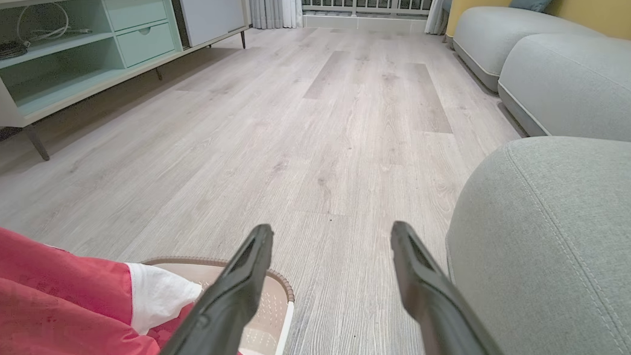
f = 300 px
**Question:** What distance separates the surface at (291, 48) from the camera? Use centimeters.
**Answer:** Looks like 283.7 centimeters.

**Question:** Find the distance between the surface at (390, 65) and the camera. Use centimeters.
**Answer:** About 229.1 centimeters from the camera.

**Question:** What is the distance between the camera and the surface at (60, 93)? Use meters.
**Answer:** Estimated at 1.201 meters.

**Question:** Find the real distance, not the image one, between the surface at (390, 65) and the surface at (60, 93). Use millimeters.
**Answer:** 1981 millimeters or so.

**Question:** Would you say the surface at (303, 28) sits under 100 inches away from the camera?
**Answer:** Nope

